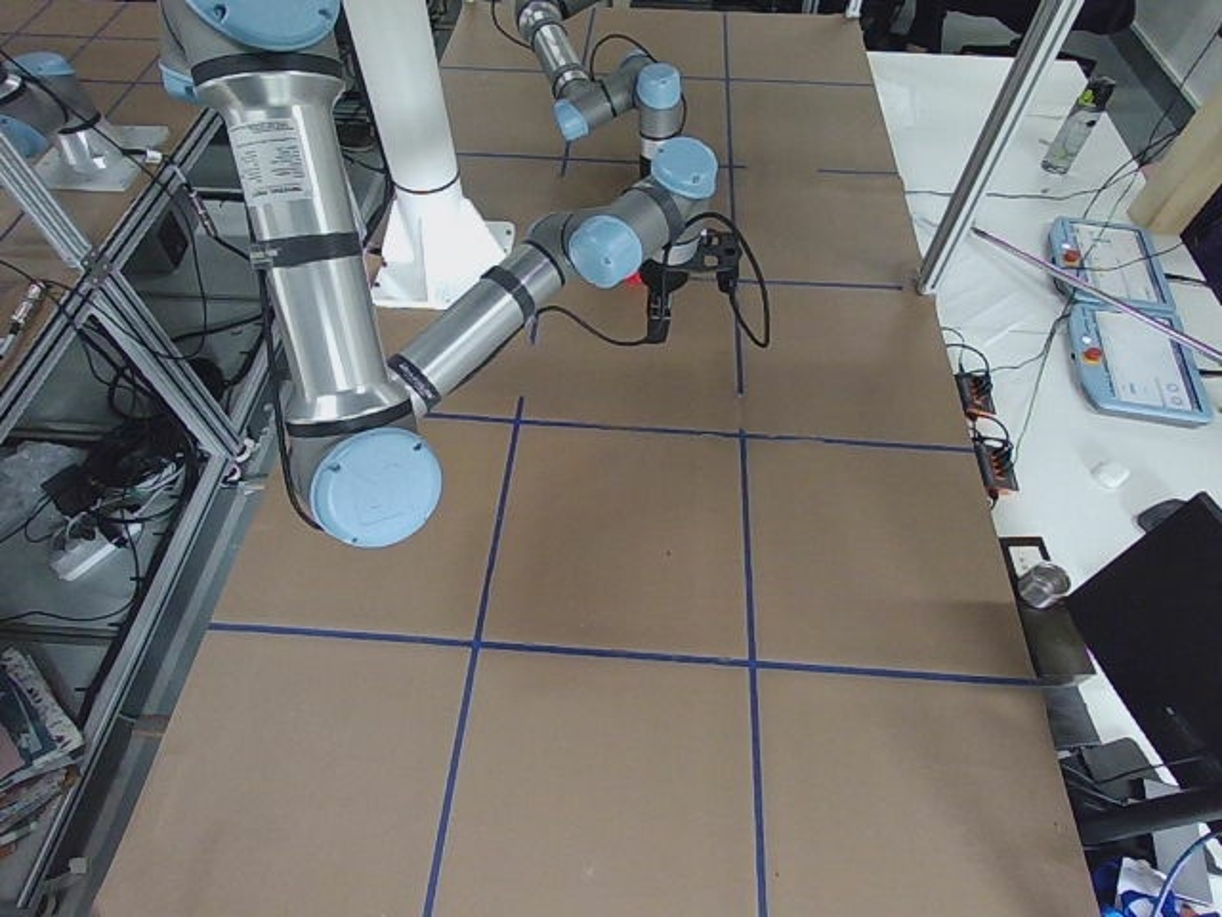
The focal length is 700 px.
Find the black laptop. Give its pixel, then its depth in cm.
(1152, 623), 85.9 cm
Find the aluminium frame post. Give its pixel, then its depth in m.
(1014, 115), 1.115 m
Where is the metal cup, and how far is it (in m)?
(1041, 587), 1.086 m
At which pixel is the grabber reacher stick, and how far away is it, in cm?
(1144, 318), 150.9 cm
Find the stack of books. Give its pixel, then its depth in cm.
(41, 749), 153.1 cm
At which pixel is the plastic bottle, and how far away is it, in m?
(1066, 149), 1.812 m
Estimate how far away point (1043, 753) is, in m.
0.943
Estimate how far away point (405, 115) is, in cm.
115.4
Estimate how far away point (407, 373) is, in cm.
80.1
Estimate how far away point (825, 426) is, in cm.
125.4
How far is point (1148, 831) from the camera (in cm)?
94.7
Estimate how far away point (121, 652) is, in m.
1.764
